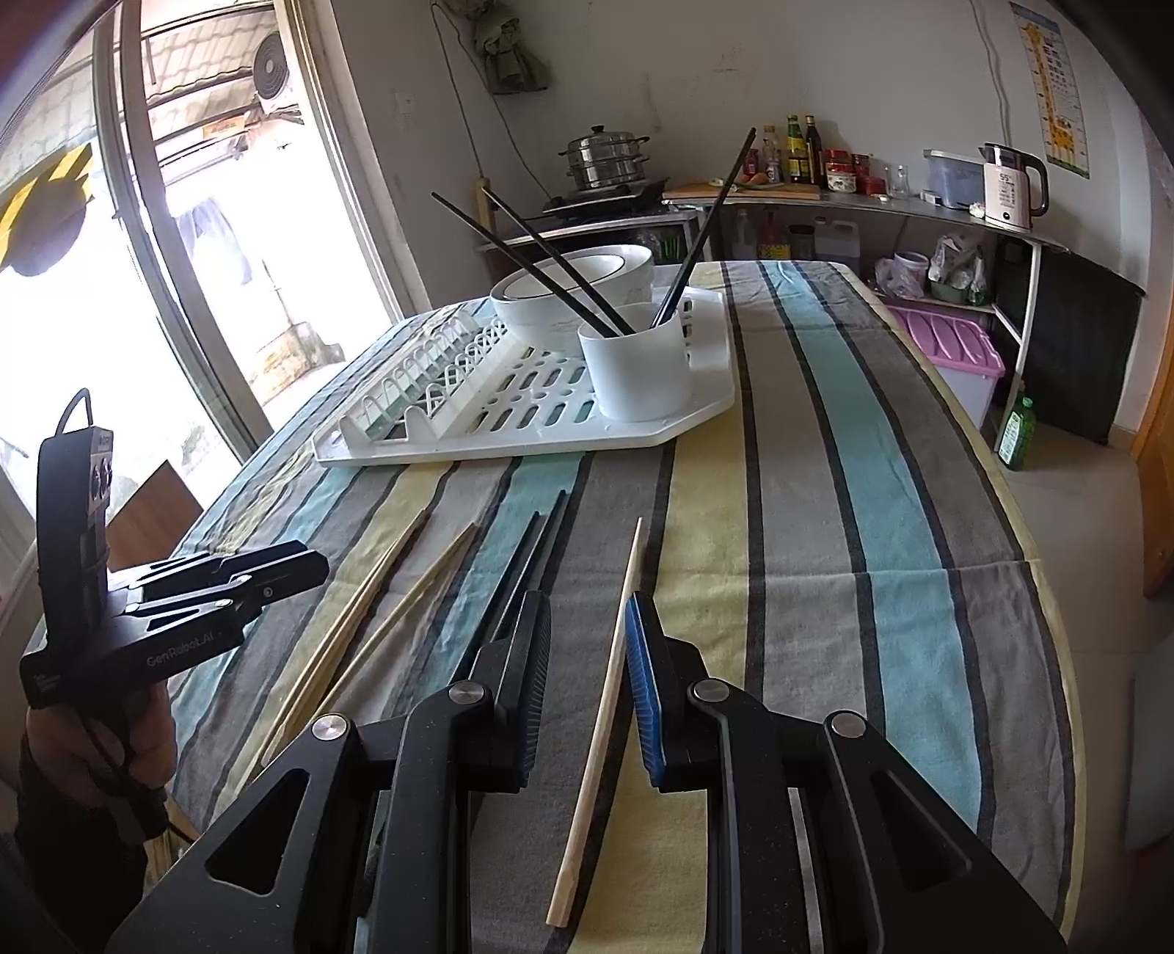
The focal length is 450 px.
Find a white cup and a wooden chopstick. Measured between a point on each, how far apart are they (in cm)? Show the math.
White cup: at (642, 379), depth: about 26.9 cm
Wooden chopstick: at (572, 859), depth: about 12.2 cm
Offset across the image: about 20.4 cm
Depth offset = 26.9 - 12.2 = 14.7 cm
Distance = sqrt(offset across the image^2 + depth offset^2) = sqrt(20.4^2 + 14.7^2) = 25.1 cm
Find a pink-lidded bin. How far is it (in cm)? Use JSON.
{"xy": [960, 349], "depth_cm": 91.7}
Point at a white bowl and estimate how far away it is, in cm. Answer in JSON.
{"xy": [617, 273], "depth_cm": 35.0}
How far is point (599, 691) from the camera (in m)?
0.17
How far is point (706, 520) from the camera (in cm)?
23.0
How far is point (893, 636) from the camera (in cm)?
15.3
